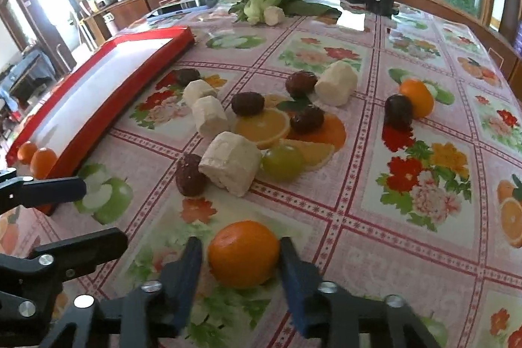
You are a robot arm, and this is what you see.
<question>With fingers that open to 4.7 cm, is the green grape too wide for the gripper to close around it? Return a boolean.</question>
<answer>False</answer>
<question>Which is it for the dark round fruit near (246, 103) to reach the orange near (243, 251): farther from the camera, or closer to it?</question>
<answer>Closer</answer>
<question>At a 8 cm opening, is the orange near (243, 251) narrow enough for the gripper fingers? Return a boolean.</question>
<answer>True</answer>
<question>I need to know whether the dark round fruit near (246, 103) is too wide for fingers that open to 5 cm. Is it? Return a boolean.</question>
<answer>False</answer>
